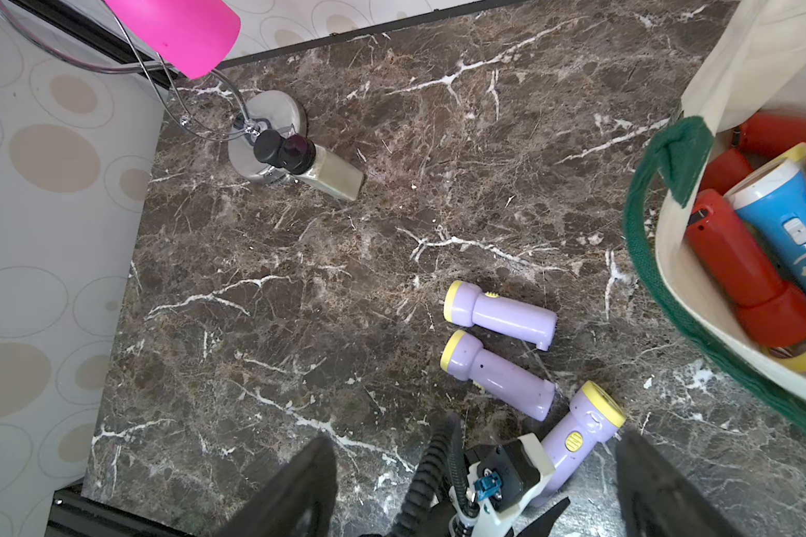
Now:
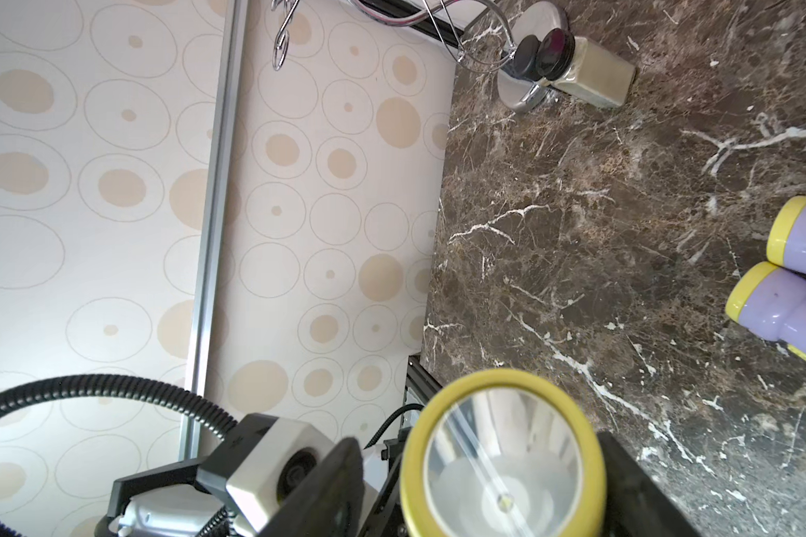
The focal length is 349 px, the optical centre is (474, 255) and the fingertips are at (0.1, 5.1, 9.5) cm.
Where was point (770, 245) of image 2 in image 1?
[445, 308]
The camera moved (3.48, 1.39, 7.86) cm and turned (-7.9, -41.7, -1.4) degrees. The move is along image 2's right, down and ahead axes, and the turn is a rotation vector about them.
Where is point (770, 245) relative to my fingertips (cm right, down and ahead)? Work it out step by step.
Same point in image 1: (445, 308)
Lens distortion: small
Corrected for the turn = (445, 308) rotated by (7.9, 41.7, 1.4) degrees = (734, 267)
Parallax in x = 734 - 770 = -36 px
Pixels from centre = 734 - 474 = 260 px
Depth = (focal length * move right - pixels from centre * move ahead) / parallax = (349 * 3.48 - 260 * 7.86) / (-36) = (1214.52 - 2043.6) / (-36) = -829.08 / (-36) = 23.0 cm
Right of the camera = (x - centre x) * depth / focal length = (770 - 474) * 23.0 / 349 = 19.5 cm
Down from the camera = (y - centre y) * depth / focal length = (245 - 255) * 23.0 / 349 = -0.7 cm
From the fingertips = (right, down, depth) - fingertips = (19.5, -0.7, 23.0) - (0.1, 5.1, 9.5) = (19.4, -5.8, 13.5) cm
Would the fingertips close on that exact spot? no
